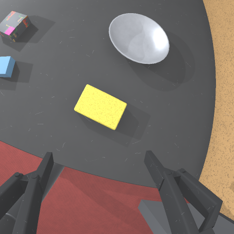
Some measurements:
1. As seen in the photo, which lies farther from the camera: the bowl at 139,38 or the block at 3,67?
The more distant is the bowl.
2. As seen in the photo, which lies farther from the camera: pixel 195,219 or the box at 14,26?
The more distant is pixel 195,219.
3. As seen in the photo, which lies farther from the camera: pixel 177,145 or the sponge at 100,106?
The more distant is pixel 177,145.
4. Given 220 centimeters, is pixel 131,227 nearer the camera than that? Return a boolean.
True
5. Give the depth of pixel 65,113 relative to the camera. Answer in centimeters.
It's 32.1 centimeters away.
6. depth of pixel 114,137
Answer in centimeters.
Pixel 114,137 sits about 33.9 centimeters away.
